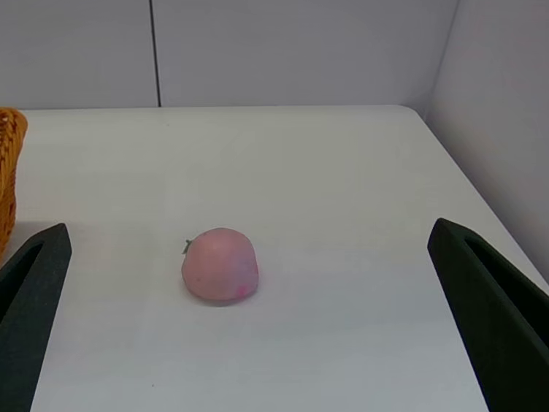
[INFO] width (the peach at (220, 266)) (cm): 5.7
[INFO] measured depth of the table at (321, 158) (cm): 54.5
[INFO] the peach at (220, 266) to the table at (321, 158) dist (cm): 26.9
